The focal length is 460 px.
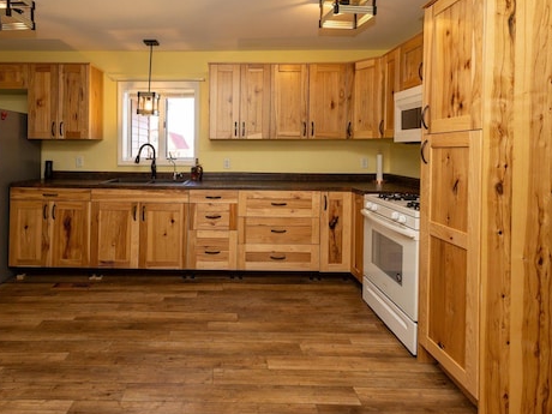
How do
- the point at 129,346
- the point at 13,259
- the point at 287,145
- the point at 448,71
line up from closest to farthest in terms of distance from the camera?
the point at 448,71 → the point at 129,346 → the point at 13,259 → the point at 287,145

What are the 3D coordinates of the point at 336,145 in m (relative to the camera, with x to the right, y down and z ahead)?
(0.63, -0.65, 4.89)

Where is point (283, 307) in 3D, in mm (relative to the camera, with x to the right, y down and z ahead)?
(52, 771, 3544)

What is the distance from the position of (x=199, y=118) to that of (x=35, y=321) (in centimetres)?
259

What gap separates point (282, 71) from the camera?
4454mm

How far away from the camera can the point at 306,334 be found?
3033 millimetres

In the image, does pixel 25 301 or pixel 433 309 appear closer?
pixel 433 309

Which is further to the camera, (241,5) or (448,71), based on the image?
(241,5)

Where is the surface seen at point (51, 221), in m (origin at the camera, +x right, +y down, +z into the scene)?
(-2.07, 0.13, 4.03)

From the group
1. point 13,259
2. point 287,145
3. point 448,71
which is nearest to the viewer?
point 448,71

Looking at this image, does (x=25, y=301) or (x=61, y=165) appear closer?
(x=25, y=301)

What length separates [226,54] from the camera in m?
4.67

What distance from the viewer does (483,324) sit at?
6.56ft

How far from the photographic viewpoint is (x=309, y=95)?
4497mm

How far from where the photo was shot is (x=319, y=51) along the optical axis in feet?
15.4

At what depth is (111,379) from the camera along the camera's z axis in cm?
229

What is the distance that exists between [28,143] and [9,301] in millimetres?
1688

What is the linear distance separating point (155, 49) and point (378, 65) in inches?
87.7

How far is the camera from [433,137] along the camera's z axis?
244 cm

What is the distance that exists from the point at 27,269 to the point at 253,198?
89.3 inches

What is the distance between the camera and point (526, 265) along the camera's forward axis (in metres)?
1.99

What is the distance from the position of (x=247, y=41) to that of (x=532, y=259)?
3.17 m

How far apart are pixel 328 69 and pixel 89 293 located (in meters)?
3.03
